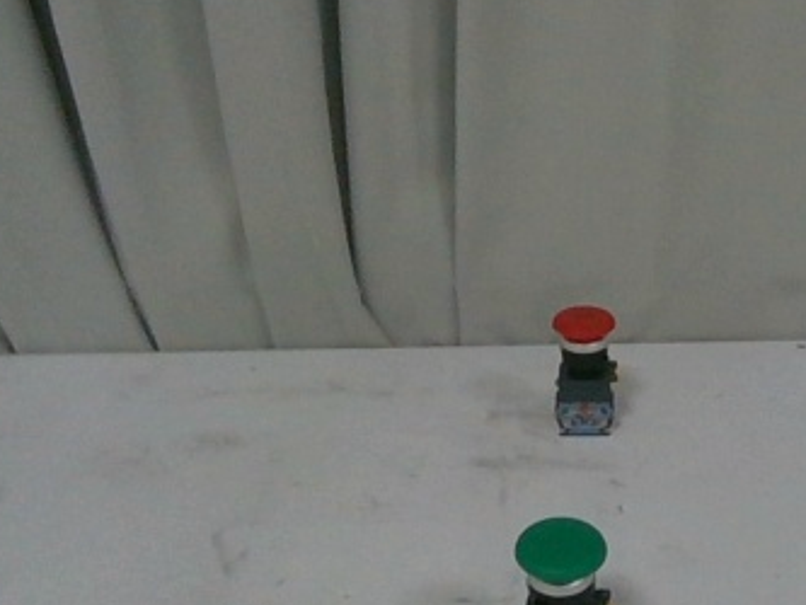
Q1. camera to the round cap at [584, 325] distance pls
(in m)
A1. 0.579

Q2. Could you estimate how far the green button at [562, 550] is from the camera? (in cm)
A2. 41.2

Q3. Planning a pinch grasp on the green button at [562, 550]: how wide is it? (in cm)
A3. 3.8

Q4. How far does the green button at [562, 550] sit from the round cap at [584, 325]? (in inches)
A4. 7.9

